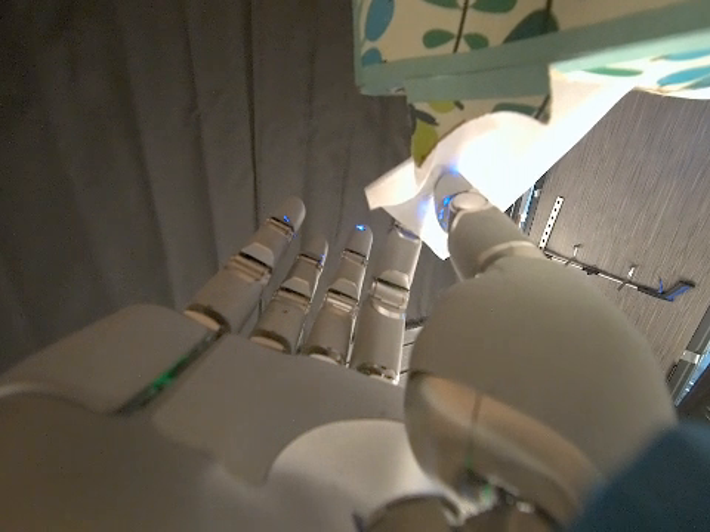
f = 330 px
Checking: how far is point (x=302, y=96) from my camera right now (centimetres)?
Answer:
approx. 63.2 cm
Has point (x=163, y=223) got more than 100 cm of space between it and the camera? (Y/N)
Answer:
N
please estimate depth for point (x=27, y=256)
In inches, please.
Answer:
approx. 20.9 in
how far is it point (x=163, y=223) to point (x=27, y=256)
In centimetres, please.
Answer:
approx. 18.5 cm
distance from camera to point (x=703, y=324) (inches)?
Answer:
approx. 52.7 in
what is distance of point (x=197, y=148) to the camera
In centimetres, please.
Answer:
approx. 58.5 cm
